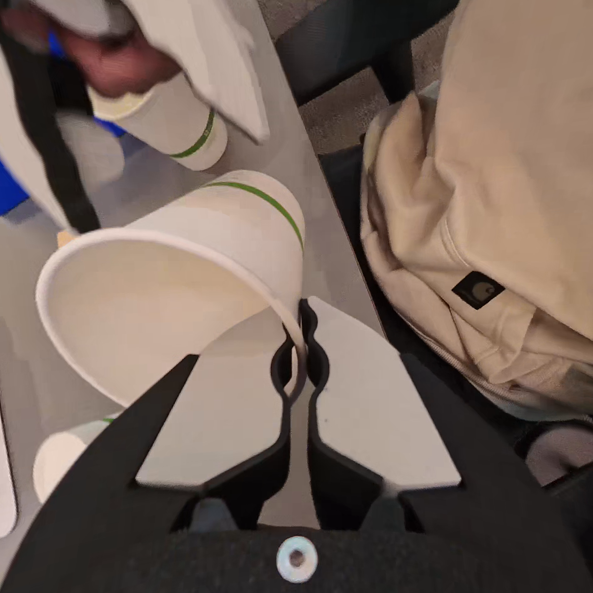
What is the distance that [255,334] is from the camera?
10.4 centimetres

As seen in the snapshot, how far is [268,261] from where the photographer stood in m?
0.110

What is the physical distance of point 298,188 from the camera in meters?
0.340

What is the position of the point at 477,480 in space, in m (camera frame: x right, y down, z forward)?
(0.034, 0.035, 0.060)

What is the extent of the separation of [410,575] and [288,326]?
7.0cm

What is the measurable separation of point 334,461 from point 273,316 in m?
0.057

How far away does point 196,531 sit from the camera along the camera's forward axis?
5.0 cm

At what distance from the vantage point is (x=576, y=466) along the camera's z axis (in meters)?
0.724

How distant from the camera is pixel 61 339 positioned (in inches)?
4.65

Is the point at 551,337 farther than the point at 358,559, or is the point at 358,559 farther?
the point at 551,337

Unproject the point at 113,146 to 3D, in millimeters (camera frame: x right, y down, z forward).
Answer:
(-100, -79, 193)

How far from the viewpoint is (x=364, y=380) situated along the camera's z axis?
0.276 feet

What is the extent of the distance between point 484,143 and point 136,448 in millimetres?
342

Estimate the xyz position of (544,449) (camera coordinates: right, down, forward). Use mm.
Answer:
(592, 370, 757)

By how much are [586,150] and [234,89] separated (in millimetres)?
248

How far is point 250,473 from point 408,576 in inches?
1.28

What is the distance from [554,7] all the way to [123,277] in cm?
29.9

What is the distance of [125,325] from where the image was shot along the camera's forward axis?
13.5 centimetres

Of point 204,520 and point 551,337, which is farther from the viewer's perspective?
point 551,337

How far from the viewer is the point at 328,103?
3.905 feet
